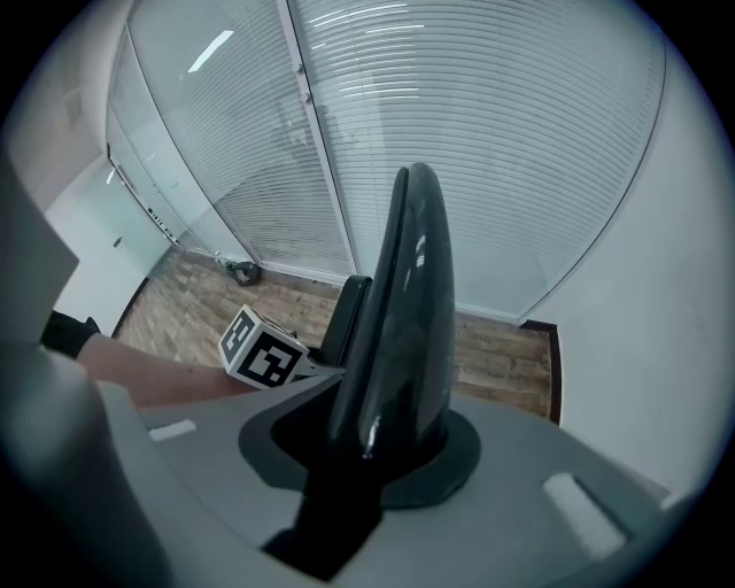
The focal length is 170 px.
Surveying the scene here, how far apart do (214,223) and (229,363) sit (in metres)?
1.773

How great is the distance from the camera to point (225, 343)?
0.156 metres

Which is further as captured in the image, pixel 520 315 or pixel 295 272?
pixel 295 272

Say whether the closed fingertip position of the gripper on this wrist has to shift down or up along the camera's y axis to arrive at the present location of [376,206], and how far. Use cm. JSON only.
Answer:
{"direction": "up", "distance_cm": 41.7}

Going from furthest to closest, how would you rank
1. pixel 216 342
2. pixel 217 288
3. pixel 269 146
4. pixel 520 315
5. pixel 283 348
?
1. pixel 217 288
2. pixel 216 342
3. pixel 520 315
4. pixel 269 146
5. pixel 283 348

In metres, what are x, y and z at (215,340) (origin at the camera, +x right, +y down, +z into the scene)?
(-1.294, 0.419, 1.177)

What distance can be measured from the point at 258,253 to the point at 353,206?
1111mm

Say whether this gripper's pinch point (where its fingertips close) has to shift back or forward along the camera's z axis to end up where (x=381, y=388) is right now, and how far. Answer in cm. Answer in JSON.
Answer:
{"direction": "back", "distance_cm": 4.5}

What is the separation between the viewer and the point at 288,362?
16.9 cm

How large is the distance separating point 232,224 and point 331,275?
934 millimetres

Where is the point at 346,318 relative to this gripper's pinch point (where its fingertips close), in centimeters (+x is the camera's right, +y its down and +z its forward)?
(-2.9, -0.5, 19.4)

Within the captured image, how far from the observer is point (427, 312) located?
0.218 ft

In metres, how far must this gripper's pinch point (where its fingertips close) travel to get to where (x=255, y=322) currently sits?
0.116

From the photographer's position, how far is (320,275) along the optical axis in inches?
51.73

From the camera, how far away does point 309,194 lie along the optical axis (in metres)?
0.752

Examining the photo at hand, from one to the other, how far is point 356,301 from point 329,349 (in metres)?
0.098

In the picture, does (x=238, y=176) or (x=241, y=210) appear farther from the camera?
(x=241, y=210)

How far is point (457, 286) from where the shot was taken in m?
0.908

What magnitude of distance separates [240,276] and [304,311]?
836 millimetres

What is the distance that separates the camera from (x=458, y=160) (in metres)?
0.435

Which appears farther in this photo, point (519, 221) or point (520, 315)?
point (520, 315)

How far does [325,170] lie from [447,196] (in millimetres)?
476

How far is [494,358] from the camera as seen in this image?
2.811 ft

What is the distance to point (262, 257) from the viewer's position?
4.727 feet

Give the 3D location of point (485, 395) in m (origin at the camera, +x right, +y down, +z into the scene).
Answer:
(0.654, 0.575, 0.762)

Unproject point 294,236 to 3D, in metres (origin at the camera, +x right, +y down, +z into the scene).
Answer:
(-0.466, -0.360, 1.047)

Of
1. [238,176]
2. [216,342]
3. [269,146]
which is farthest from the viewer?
[216,342]
